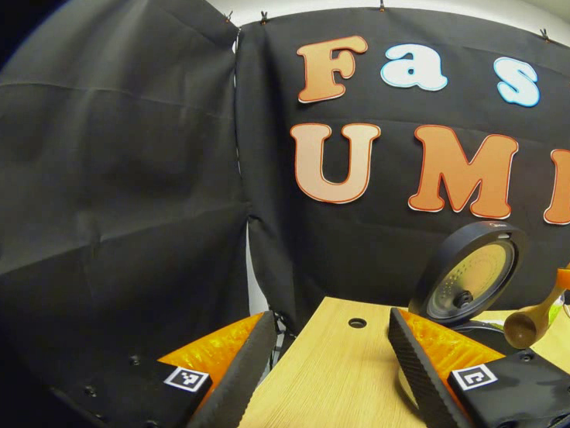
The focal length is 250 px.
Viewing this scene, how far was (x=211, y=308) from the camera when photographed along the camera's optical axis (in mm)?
880

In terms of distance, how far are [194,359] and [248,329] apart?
0.041 m

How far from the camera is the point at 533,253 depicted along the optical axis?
53.3 centimetres

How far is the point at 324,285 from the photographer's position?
1020 millimetres

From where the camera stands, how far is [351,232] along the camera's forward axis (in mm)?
869

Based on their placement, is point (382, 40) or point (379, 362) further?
point (382, 40)

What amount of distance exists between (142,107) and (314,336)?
34.35 inches

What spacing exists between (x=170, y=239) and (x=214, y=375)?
2.205 ft

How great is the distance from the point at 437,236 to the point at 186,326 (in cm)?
93.5

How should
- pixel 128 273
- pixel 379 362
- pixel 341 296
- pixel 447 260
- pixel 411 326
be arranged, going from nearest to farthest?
pixel 411 326
pixel 447 260
pixel 379 362
pixel 128 273
pixel 341 296

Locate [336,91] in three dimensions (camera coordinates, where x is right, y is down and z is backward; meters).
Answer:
(0.168, -0.502, -0.774)

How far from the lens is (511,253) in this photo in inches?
11.76

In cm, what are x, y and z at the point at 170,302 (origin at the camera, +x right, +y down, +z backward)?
(-37.2, 31.3, -67.9)

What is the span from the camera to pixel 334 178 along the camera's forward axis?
855mm

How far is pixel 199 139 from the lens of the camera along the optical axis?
78.4cm

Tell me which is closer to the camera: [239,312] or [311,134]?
[311,134]

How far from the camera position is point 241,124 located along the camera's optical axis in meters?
0.969

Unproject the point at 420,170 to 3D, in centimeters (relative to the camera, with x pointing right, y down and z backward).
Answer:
(42.8, -15.7, -69.4)

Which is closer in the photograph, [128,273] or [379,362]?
[379,362]

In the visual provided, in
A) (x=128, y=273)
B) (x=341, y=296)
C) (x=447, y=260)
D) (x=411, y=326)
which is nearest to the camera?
(x=411, y=326)

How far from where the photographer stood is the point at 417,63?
0.618m

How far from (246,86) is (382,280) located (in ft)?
3.469

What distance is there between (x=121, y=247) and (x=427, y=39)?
1.222 meters
